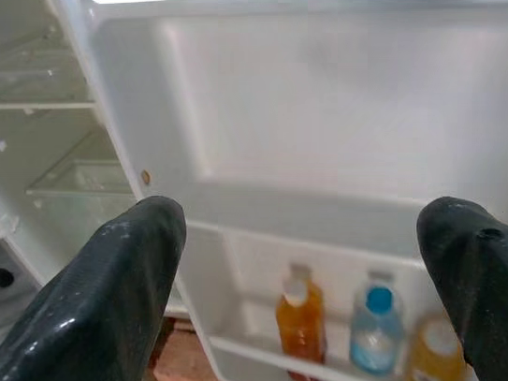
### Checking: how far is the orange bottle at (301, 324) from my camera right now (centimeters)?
48.5

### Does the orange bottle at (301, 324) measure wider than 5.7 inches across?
no

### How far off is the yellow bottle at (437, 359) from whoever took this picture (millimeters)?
425

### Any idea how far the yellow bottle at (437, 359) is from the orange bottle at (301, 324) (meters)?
0.161

